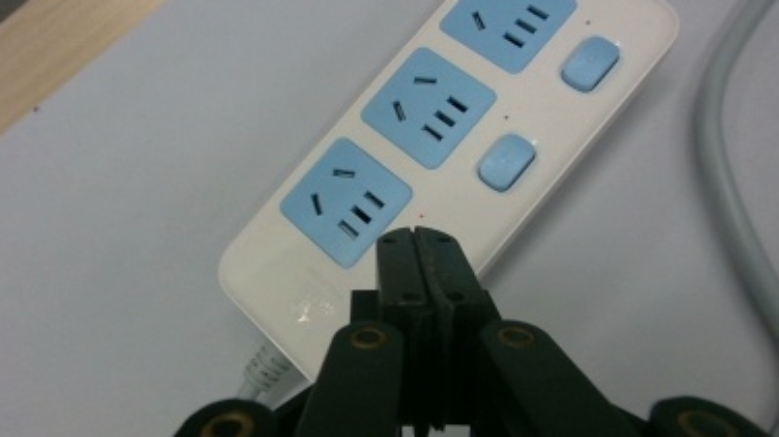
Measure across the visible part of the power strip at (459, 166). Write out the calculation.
True size ≈ 7.2 cm
Edges: (369, 86), (524, 223)
Size in pixels = √((524 - 369)² + (223 - 86)²) = 207 px
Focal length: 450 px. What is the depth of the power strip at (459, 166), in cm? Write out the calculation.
Distance = focal length × true size / size in pixels = 450 × 7.2 / 207 = 15.7 cm
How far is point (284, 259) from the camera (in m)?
0.150
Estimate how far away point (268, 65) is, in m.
0.207
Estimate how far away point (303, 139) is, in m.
0.194
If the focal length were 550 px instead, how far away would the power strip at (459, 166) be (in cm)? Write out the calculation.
Distance = focal length × true size / size in pixels = 550 × 7.2 / 207 = 19.1 cm
